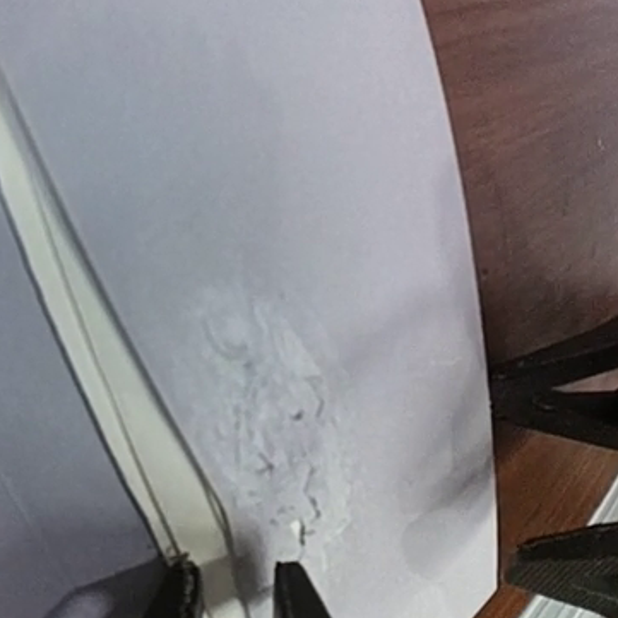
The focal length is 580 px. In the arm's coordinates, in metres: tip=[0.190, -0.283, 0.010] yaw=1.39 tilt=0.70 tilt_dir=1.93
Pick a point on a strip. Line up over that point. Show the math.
Strip: at (177, 502)
Going straight down, the gripper lands at: (221, 573)
Error right in the picture: about -0.008 m
Error up in the picture: about 0.018 m
Picture right, in the arm's axes = (cos(yaw), sin(yaw)) = (cos(1.39), sin(1.39)) = (0.180, 0.984)
Picture up, in the arm's axes = (-sin(yaw), cos(yaw)) = (-0.984, 0.180)
Move = error right * picture right + error up * picture up = -0.008 * (0.180, 0.984) + 0.018 * (-0.984, 0.180) = (-0.019, -0.005) m
New position = tip + move = (0.190, -0.283) + (-0.019, -0.005) = (0.171, -0.288) m
Length of the move = sqrt((-0.019)^2 + (-0.005)^2) = 0.01965 m
Lined up before the move (within 0.02 m)? 0.01965 < 0.02, so yes
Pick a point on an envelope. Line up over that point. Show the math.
Envelope: at (74, 278)
Going straight down, the gripper lands at: (221, 573)
Error right in the picture: about -0.024 m
Error up in the picture: about 0.056 m
Picture right, in the arm's axes = (cos(yaw), sin(yaw)) = (cos(1.39), sin(1.39)) = (0.180, 0.984)
Picture up, in the arm's axes = (-sin(yaw), cos(yaw)) = (-0.984, 0.180)
Move = error right * picture right + error up * picture up = -0.024 * (0.180, 0.984) + 0.056 * (-0.984, 0.180) = (-0.059, -0.014) m
New position = tip + move = (0.190, -0.283) + (-0.059, -0.014) = (0.131, -0.297) m
Length of the move = sqrt((-0.059)^2 + (-0.014)^2) = 0.061 m
Lined up before the move (within 0.02 m)? 0.061 >= 0.02, so no
